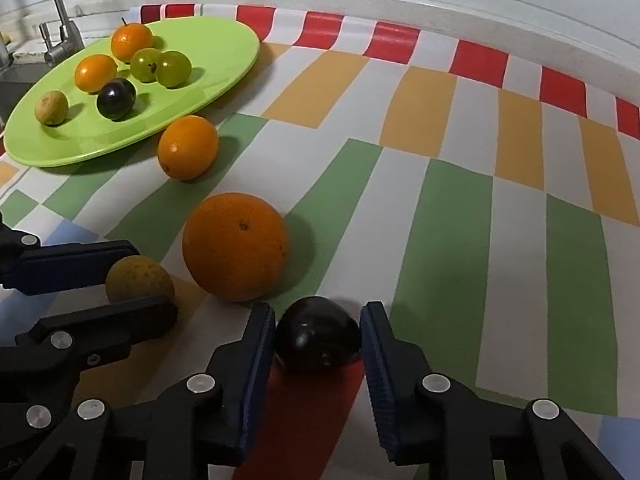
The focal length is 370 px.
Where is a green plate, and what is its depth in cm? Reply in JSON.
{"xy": [214, 52], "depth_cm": 27.3}
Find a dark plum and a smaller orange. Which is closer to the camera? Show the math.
Dark plum: pixel (317, 336), depth ≈ 11.1 cm
Smaller orange: pixel (187, 147), depth ≈ 17.3 cm
Comparison: 11.1 < 17.3
Answer: dark plum
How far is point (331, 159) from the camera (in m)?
0.20
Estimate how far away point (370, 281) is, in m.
0.15
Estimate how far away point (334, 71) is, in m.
0.26
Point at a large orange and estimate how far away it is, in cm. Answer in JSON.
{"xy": [234, 246], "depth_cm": 12.4}
